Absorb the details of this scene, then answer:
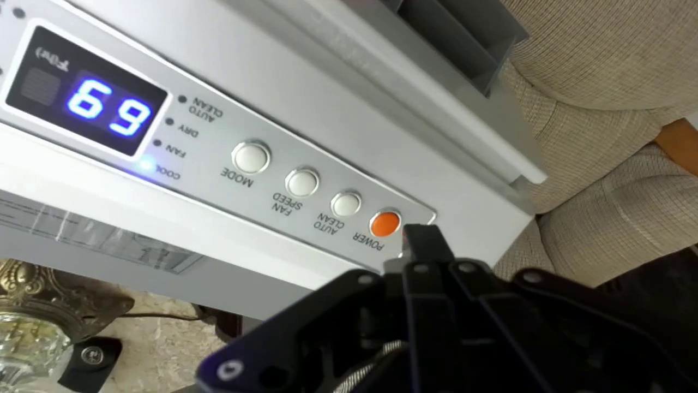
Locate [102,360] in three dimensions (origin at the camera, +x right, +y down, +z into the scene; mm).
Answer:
(-418, 273, 675)

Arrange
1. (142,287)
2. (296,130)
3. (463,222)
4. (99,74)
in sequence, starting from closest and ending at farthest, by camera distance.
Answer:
(99,74) → (296,130) → (463,222) → (142,287)

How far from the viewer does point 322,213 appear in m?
0.195

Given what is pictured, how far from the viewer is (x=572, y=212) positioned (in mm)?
751

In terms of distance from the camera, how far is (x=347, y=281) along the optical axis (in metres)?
0.118

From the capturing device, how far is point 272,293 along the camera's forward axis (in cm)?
30.0

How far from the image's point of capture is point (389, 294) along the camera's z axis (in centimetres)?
12.2

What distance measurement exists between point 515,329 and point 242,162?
12.2 cm

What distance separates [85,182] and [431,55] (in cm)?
15.5

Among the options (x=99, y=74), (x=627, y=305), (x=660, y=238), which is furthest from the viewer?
(x=660, y=238)

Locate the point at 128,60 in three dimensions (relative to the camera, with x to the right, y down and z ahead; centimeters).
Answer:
(-7.6, -4.7, 13.7)

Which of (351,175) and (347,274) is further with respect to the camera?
(351,175)

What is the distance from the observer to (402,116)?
17.7 centimetres

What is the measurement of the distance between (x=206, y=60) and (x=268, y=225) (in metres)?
0.079

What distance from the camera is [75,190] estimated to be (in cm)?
15.6

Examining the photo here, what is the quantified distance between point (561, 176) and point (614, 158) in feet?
0.300

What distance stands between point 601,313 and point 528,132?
6.05 inches

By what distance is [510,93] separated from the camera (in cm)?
25.6

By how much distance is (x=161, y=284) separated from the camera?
10.66 inches

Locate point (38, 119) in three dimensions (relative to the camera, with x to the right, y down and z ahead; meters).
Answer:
(-0.108, -0.027, 0.138)

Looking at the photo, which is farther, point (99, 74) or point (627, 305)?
point (99, 74)

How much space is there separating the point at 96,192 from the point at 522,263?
0.726m
